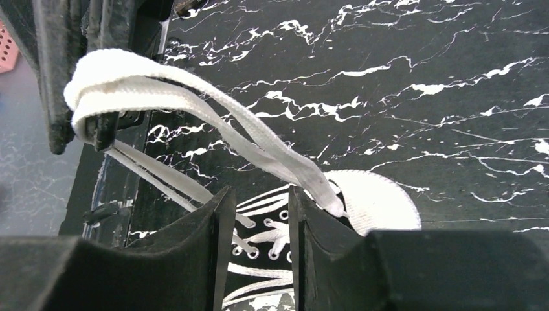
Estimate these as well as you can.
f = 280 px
| point 382,89 → the eyelets seen at 268,222 length (cm) | 17.9 |
| measured depth of the eyelets seen at 268,222 (cm) | 22.0 |
| closer one (point 448,74, the white toe cap seen at 381,201) | white toe cap seen at 381,201 |
| point 504,151 camera depth (cm) | 22.7 |
| point-to-point distance the white toe cap seen at 381,201–point 340,61 (cm) | 17.7 |
